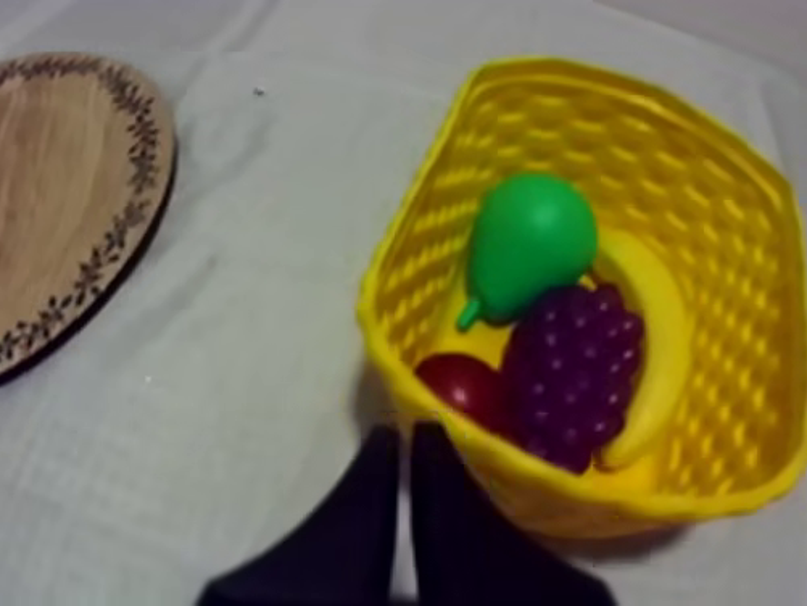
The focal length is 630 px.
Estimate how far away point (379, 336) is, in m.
0.195
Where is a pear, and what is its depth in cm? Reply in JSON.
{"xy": [530, 239], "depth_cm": 29.0}
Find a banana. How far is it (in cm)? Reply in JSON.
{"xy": [666, 347], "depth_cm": 30.5}
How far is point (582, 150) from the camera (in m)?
0.333
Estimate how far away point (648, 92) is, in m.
0.296
